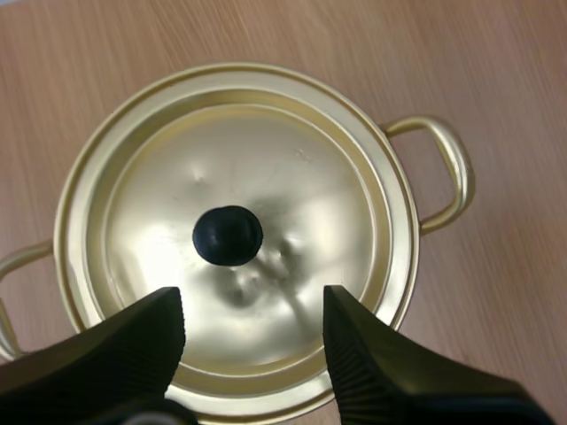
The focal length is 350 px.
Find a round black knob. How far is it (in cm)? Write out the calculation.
Pixel: (227, 232)
Opposite edges: (228, 206), (228, 266)
Size in pixels = 266 - 206 = 60 px
Real size ≈ 2.4 cm
Depth = focal length × real size / size in pixels = 350 × 2.4 / 60 = 14.0 cm
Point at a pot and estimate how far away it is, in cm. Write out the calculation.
Pixel: (239, 185)
Opposite edges: (108, 118), (398, 325)
Size in pixels = √((398 - 108)² + (325 - 118)²) = 356 px
Real size ≈ 17.1 cm
Depth = focal length × real size / size in pixels = 350 × 17.1 / 356 = 16.8 cm
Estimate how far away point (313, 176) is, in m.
0.17
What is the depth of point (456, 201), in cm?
14.3
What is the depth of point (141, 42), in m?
0.24
